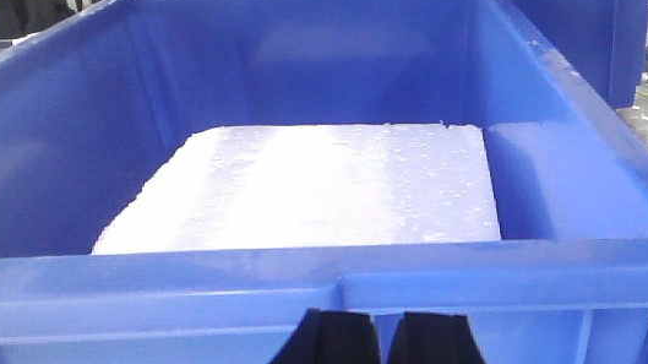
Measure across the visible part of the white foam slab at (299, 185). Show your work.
Physical size ≈ 24.5 cm
Edge pixels: (141, 191), (489, 179)
Size in the image = √((489 − 141)² + (191 − 179)²) = 348 px
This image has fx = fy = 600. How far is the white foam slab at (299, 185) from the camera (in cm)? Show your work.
Distance from the camera = focal length × physical size ÷ size in the image = 600 × 24.5 ÷ 348 = 42.2 cm
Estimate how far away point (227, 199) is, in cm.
40.8
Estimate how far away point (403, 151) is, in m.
0.46
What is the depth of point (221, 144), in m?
0.50
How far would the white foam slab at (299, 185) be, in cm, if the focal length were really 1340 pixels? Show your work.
Distance from the camera = focal length × physical size ÷ size in the image = 1340 × 24.5 ÷ 348 = 94.3 cm
